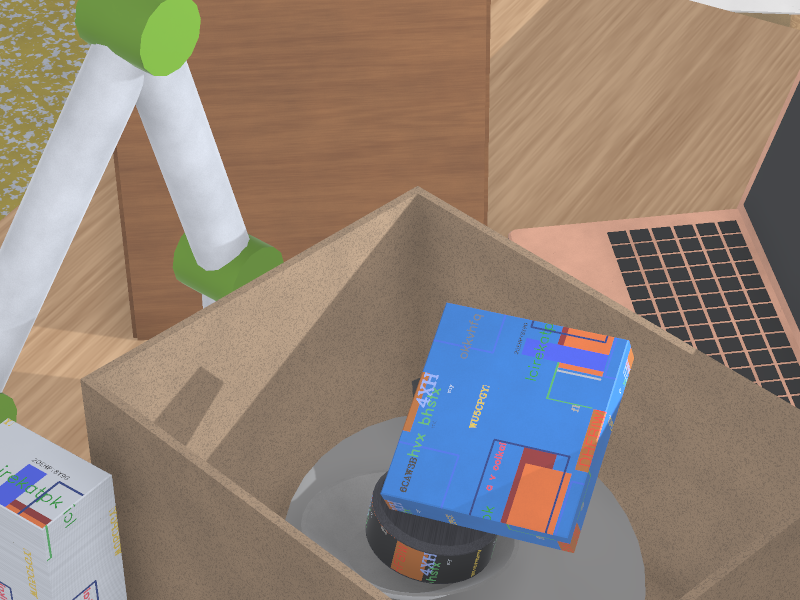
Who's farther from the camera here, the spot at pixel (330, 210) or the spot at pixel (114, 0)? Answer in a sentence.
The spot at pixel (330, 210) is further away.
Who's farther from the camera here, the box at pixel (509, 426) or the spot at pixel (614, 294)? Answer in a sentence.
The spot at pixel (614, 294) is further away.
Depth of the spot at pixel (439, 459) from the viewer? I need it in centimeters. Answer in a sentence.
It's roughly 143 cm from the lens.
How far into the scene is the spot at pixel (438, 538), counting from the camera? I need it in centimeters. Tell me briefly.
144 cm or so.
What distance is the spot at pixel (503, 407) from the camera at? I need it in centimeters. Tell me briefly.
Around 143 cm.
